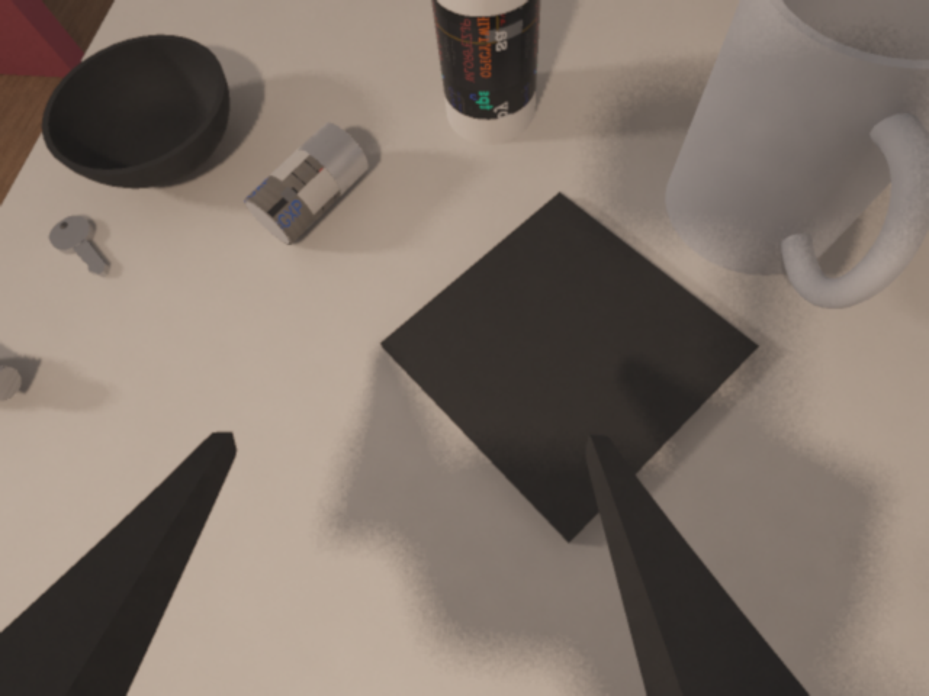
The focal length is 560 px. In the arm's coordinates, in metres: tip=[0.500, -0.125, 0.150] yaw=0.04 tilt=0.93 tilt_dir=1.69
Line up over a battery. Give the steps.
Battery: at (307, 183)
Spot straight below the gripper: (446, 489)
Error right in the picture ≈ -0.058 m
Error up in the picture ≈ 0.121 m
Picture right, in the arm's axes = (cos(yaw), sin(yaw)) = (cos(0.04), sin(0.04)) = (0.999, 0.040)
Picture up, in the arm's axes = (-sin(yaw), cos(yaw)) = (-0.040, 0.999)
Move = error right · picture right + error up · picture up = -0.058 · (0.999, 0.040) + 0.121 · (-0.040, 0.999) = (-0.063, 0.119) m
Goal = tip + move = (0.500, -0.125) + (-0.063, 0.119) = (0.437, -0.006) m
Distance to move = √((-0.063)² + 0.119²) = 0.135 m
Already lined up (within 0.02 m)? 0.135 ≥ 0.02, so no
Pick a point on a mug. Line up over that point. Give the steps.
Mug: at (810, 142)
Spot straight below the gripper: (446, 489)
Error right in the picture ≈ 0.113 m
Error up in the picture ≈ 0.089 m
Picture right, in the arm's axes = (cos(yaw), sin(yaw)) = (cos(0.04), sin(0.04)) = (0.999, 0.040)
Picture up, in the arm's axes = (-sin(yaw), cos(yaw)) = (-0.040, 0.999)
Move = error right · picture right + error up · picture up = 0.113 · (0.999, 0.040) + 0.089 · (-0.040, 0.999) = (0.109, 0.093) m
Goal = tip + move = (0.500, -0.125) + (0.109, 0.093) = (0.609, -0.032) m
Distance to move = √(0.109² + 0.093²) = 0.143 m
Already lined up (within 0.02 m)? 0.143 ≥ 0.02, so no
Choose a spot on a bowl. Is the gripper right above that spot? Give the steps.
Bowl: at (138, 112)
Spot straight below the gripper: (446, 489)
Error right in the picture ≈ -0.158 m
Error up in the picture ≈ 0.184 m
Picture right, in the arm's axes = (cos(yaw), sin(yaw)) = (cos(0.04), sin(0.04)) = (0.999, 0.040)
Picture up, in the arm's axes = (-sin(yaw), cos(yaw)) = (-0.040, 0.999)
Move = error right · picture right + error up · picture up = -0.158 · (0.999, 0.040) + 0.184 · (-0.040, 0.999) = (-0.165, 0.177) m
Goal = tip + move = (0.500, -0.125) + (-0.165, 0.177) = (0.335, 0.052) m
Distance to move = √((-0.165)² + 0.177²) = 0.242 m
Lined up (within 0.02 m)? 0.242 ≥ 0.02, so no
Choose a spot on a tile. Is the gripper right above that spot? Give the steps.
Tile: at (566, 355)
Spot straight below the gripper: (446, 489)
Error right in the picture ≈ 0.046 m
Error up in the picture ≈ 0.049 m
Picture right, in the arm's axes = (cos(yaw), sin(yaw)) = (cos(0.04), sin(0.04)) = (0.999, 0.040)
Picture up, in the arm's axes = (-sin(yaw), cos(yaw)) = (-0.040, 0.999)
Move = error right · picture right + error up · picture up = 0.046 · (0.999, 0.040) + 0.049 · (-0.040, 0.999) = (0.044, 0.051) m
Goal = tip + move = (0.500, -0.125) + (0.044, 0.051) = (0.544, -0.074) m
Distance to move = √(0.044² + 0.051²) = 0.067 m
Lined up (within 0.02 m)? 0.067 ≥ 0.02, so no
